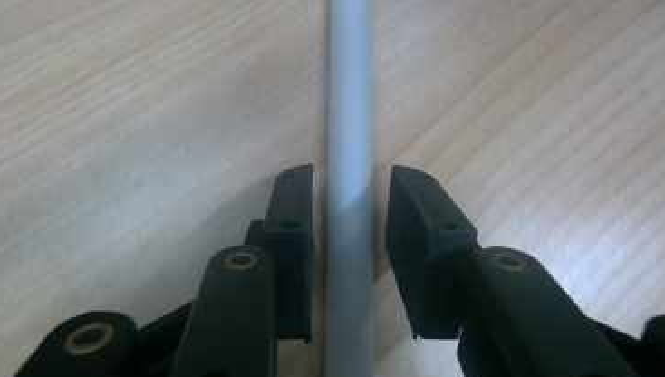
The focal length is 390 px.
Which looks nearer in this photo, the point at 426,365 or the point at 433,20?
the point at 426,365

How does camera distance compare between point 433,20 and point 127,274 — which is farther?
point 433,20

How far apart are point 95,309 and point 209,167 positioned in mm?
49

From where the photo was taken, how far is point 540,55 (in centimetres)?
12.8

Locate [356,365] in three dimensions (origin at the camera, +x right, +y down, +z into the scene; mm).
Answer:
(5, 39, 86)

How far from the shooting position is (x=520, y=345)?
2.15 inches

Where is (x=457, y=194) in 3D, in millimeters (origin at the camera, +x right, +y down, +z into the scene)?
(36, 2, 117)

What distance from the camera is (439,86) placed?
4.88 inches

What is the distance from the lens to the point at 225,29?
12.4 centimetres

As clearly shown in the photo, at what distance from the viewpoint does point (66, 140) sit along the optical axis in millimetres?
113

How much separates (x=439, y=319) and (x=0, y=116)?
0.442 ft

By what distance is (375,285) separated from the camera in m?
0.094

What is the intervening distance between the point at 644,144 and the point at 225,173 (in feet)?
0.417

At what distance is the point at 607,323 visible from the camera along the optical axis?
11.1 centimetres

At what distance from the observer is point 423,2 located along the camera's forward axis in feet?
0.426

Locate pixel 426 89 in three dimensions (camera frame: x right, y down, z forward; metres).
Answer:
(0.029, -0.031, 0.123)

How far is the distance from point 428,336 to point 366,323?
0.015 meters

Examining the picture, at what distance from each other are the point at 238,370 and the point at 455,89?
105 millimetres

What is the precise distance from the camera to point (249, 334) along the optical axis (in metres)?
0.055
